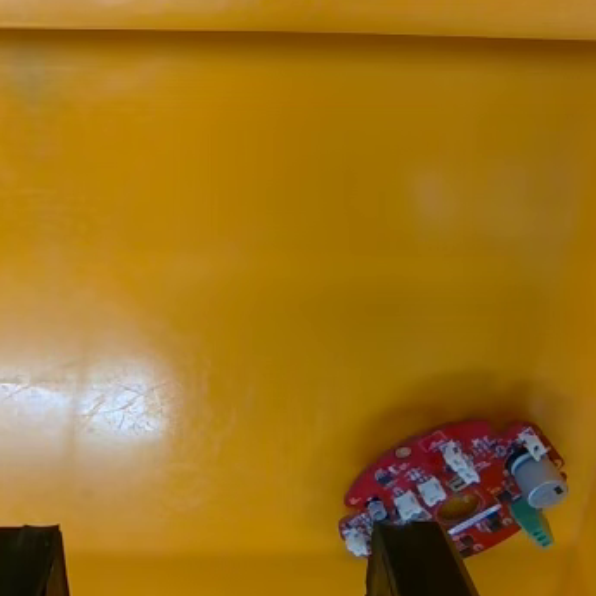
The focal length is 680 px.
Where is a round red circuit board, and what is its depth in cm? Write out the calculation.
Pixel: (455, 488)
Edges: (346, 492), (567, 485)
Span in the image = sqrt((567 - 346)**2 + (492 - 485)**2) = 221 px
True span ~ 8.2 cm
Depth = focal length * true span / span in the image = 680 * 8.2 / 221 = 25.2 cm
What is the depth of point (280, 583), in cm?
30.4
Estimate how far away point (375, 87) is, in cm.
21.8
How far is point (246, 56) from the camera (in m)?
0.213
